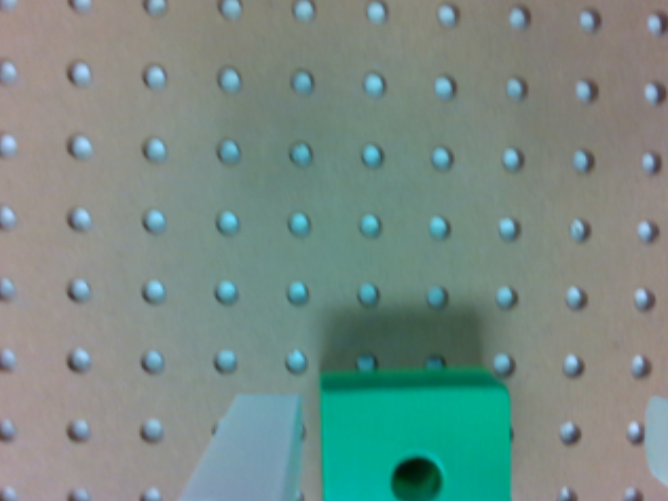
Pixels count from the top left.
Operator: How far is the green block at x=413, y=440 from the point at x=383, y=153?
A) 764 mm
B) 196 mm
C) 308 mm
D) 485 mm
Robot: B
Operator: Is the distance from the camera to the point at x=383, y=153 greater than the distance to the green block at x=413, y=440?
A) Yes
B) No
Robot: A
Operator: Estimate, in the real 3D scene, the distance from the point at x=115, y=170 to the point at x=231, y=263.
A) 51 mm
B) 11 mm
C) 24 mm
D) 109 mm
Robot: A
Operator: In this picture, how far from the camera is the point at x=115, y=170?
A) 441 mm
B) 225 mm
Robot: B
